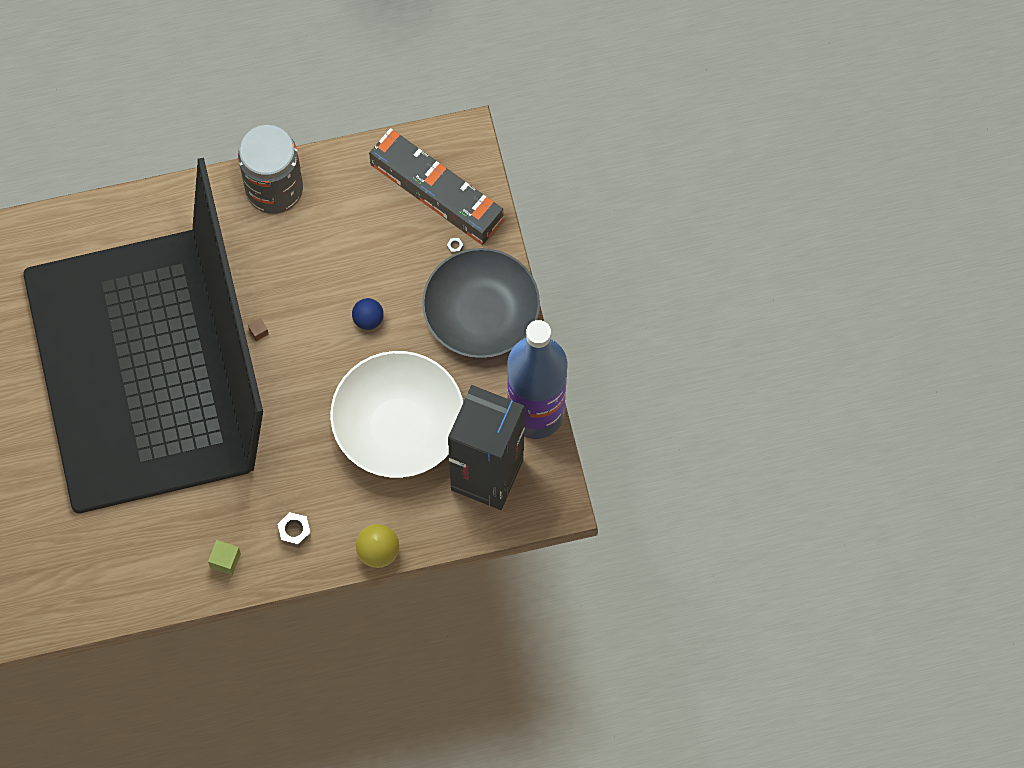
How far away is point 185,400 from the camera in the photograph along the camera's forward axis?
3601 millimetres

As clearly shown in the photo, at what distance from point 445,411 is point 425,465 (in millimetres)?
85

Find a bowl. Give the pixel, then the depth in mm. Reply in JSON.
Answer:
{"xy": [395, 413], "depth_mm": 3605}

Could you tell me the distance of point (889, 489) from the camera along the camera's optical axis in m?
4.28

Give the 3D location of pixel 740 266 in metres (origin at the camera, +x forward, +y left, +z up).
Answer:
(4.404, -0.371, 0.191)

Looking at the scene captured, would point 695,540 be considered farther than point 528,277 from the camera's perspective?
Yes

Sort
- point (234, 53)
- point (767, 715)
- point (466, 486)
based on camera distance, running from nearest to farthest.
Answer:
point (466, 486) → point (767, 715) → point (234, 53)

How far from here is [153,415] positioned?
359.3 centimetres

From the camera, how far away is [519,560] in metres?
4.24

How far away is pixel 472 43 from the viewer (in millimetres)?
4538

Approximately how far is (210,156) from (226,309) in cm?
103.8

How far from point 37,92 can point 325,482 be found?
1239 mm

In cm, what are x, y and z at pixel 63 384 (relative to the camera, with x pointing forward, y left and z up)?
(360.8, 59.7, -0.1)

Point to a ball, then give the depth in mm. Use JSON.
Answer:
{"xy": [367, 314], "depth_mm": 3612}

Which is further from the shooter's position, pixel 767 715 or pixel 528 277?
pixel 767 715

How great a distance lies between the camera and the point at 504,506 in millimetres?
3566

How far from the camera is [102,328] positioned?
3635mm

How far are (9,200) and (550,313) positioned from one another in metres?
0.91

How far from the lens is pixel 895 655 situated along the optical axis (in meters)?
4.19
